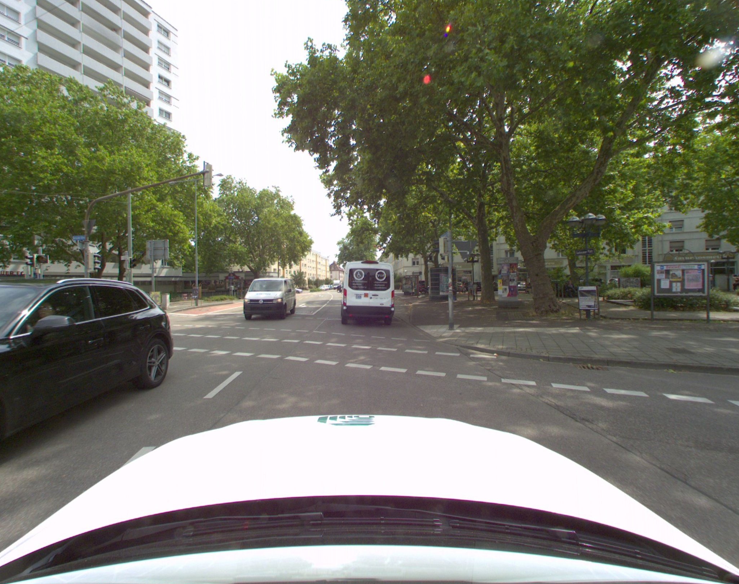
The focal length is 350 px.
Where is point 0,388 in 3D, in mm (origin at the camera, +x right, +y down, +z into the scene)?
(-3084, 797, 2689)

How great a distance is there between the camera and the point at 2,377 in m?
2.92

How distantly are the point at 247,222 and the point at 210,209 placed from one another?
1393 cm

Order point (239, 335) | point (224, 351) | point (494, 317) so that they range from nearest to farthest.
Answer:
point (224, 351) < point (239, 335) < point (494, 317)

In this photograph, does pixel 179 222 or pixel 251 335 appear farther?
pixel 179 222

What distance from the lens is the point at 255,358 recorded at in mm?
7100

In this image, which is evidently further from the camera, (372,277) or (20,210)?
(20,210)

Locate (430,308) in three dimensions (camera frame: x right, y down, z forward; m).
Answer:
(3.36, 0.96, 20.73)

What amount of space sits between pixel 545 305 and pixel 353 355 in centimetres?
1119

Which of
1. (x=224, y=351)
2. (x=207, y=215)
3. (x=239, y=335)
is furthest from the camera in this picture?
(x=207, y=215)

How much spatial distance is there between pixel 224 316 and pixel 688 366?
56.2 ft

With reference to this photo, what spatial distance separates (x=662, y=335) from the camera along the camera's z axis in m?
9.63

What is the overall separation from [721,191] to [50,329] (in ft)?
153

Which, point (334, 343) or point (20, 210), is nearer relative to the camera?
point (334, 343)

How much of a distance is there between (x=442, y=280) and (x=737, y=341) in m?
20.5

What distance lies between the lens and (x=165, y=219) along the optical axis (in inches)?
1161

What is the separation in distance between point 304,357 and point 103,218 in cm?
3023

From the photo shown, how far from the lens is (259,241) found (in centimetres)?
5875

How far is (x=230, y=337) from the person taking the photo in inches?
397

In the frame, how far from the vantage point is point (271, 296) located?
15.8m

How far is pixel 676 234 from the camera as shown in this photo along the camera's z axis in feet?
178

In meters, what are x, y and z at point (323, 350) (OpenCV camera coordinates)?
(-1.12, 1.34, 8.14)

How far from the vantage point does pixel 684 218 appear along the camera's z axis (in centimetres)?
5398
